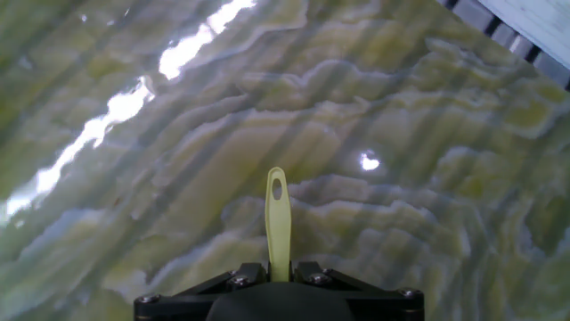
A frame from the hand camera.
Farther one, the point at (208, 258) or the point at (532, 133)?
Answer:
The point at (532, 133).
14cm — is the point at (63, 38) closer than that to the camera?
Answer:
Nope.
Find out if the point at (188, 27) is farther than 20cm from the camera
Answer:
Yep.
